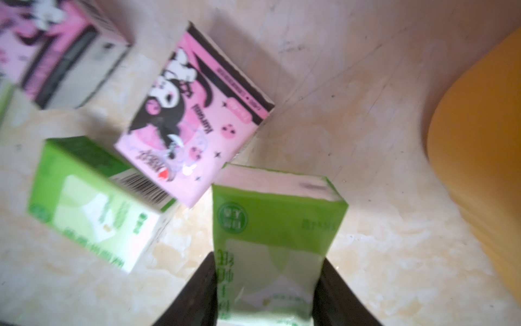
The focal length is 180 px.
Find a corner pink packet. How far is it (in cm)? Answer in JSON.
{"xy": [203, 110], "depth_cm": 8.6}
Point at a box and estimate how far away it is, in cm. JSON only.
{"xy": [64, 46], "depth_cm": 8.3}
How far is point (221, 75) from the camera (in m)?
0.081
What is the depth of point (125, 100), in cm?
11.1
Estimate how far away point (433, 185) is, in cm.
11.7
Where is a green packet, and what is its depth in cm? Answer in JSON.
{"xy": [95, 198], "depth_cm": 9.9}
